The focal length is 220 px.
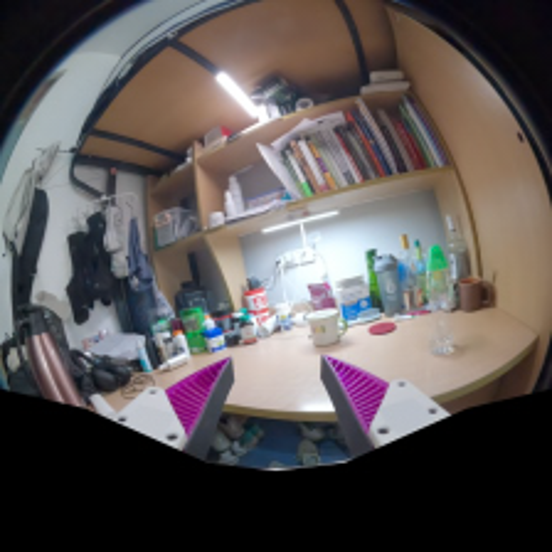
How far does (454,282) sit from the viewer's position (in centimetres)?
50.6

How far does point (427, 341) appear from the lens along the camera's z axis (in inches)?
16.37

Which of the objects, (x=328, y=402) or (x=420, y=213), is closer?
(x=328, y=402)

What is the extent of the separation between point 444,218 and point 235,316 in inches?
39.23

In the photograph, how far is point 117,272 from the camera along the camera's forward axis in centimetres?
65.8

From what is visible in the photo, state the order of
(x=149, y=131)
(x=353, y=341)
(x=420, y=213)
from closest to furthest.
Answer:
(x=353, y=341)
(x=149, y=131)
(x=420, y=213)

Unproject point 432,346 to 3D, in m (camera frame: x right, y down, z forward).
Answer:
(0.341, 0.156, 0.358)

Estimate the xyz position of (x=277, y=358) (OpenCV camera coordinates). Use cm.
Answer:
(0.3, 24.2, 59.4)

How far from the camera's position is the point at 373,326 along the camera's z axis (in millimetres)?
636

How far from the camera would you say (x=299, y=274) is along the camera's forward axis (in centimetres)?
109.6

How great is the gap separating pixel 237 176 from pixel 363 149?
0.745 m

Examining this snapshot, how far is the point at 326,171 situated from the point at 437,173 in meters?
0.403

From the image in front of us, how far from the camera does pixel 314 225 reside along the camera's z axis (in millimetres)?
1035

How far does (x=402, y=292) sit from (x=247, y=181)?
94.9 cm

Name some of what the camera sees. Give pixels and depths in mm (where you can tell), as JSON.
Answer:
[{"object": "pale wooden desk", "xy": [370, 370]}, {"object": "green bottle", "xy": [375, 277]}, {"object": "clear bottle", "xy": [444, 267]}, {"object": "strip light", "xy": [240, 94], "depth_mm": 565}, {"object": "white cup", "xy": [324, 326], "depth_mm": 601}]

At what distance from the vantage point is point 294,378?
452 millimetres

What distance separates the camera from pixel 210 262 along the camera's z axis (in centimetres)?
125.5

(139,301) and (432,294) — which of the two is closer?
(432,294)
